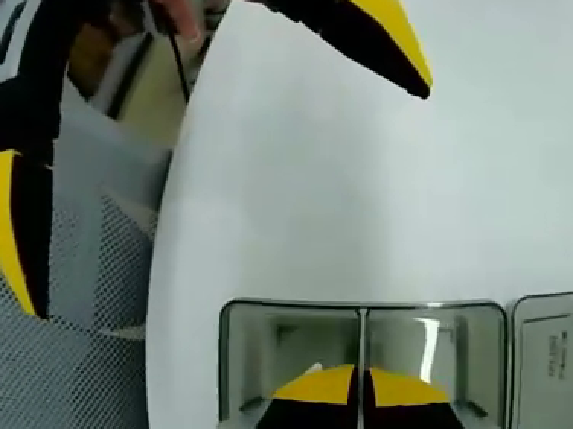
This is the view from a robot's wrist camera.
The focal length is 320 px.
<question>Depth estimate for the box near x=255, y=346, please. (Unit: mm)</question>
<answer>165 millimetres.</answer>
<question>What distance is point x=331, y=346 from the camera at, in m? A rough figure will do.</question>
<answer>0.15 metres.</answer>
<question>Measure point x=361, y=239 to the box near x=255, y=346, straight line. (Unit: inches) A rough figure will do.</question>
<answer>3 inches.</answer>
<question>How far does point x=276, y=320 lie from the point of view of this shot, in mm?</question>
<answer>167 millimetres.</answer>
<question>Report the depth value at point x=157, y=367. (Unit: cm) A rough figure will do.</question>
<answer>18 centimetres.</answer>
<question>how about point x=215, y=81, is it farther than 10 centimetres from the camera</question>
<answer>Yes.</answer>
